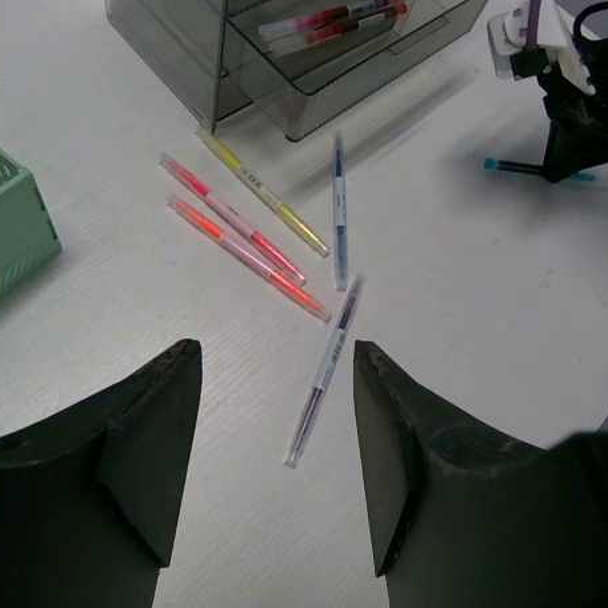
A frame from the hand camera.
Suppose the blue pen at (340, 242) is pushed on its right side, camera view. Does it slide toward the pink-red pen at (184, 175)? Format: JSON
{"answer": "yes"}

If I tell you to grab whichever is farther right in the image, which do you take, the blue pen at (340, 242) or the pink-red pen at (184, 175)? Format: JSON
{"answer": "the blue pen"}

